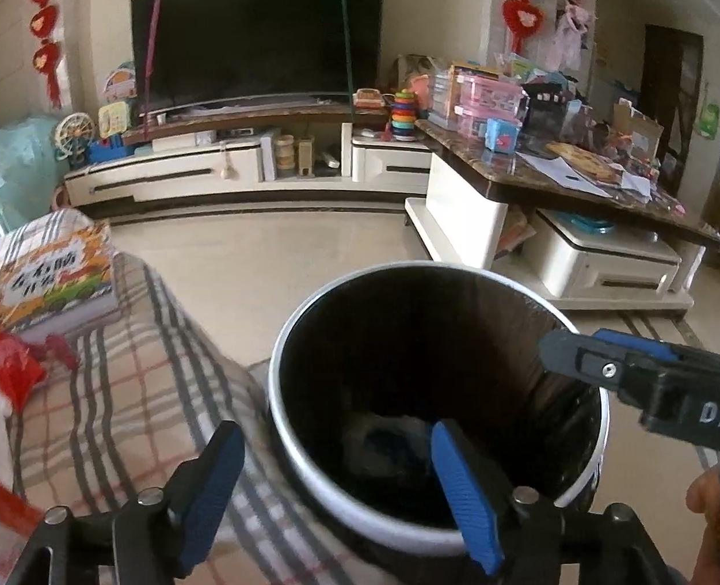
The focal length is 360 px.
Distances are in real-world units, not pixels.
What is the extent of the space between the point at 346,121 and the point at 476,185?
2.915 ft

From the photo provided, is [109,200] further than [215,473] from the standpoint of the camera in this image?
Yes

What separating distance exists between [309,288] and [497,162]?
70.0cm

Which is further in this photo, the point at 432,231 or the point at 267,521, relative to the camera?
the point at 432,231

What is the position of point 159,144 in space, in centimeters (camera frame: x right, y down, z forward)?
(-94.1, -74.9, 141.2)

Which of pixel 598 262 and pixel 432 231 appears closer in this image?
pixel 598 262

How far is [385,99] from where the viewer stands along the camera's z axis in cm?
148.1

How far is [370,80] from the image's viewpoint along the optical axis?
1435 mm

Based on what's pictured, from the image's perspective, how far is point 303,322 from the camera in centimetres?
21.5

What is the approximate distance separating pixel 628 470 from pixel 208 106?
7.054 feet

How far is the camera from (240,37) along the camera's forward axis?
1.26m

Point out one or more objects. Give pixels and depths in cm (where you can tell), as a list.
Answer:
- blue wrapper [391,441]
- trash bin [440,536]: 10.9 cm
- plaid cloth [149,401]: 16.9 cm
- book [57,286]: 23.2 cm

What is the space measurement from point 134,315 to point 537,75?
1.50 metres

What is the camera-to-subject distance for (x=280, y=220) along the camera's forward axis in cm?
153.1

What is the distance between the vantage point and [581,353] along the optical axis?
0.13m

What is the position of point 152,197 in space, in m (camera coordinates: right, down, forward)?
(-1.011, -0.504, 1.506)

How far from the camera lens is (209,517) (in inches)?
2.75

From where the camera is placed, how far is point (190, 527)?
59 mm
